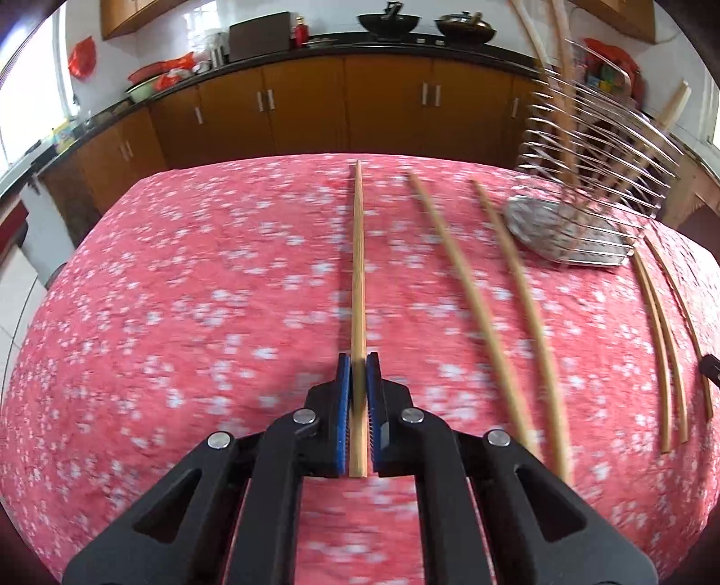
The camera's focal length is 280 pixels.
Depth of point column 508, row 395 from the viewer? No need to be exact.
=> Roughly 112 mm
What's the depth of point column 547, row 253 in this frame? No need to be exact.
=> Roughly 165 mm
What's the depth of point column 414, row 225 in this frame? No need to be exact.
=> Roughly 197 mm
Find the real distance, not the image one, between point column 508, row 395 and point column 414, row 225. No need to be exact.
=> Roughly 133 mm
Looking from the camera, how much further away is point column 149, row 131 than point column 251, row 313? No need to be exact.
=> Roughly 884 mm
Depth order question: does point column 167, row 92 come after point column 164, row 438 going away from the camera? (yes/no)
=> Yes
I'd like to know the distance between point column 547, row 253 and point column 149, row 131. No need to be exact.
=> Roughly 1819 mm
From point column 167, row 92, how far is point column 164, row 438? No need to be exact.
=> Roughly 1673 mm
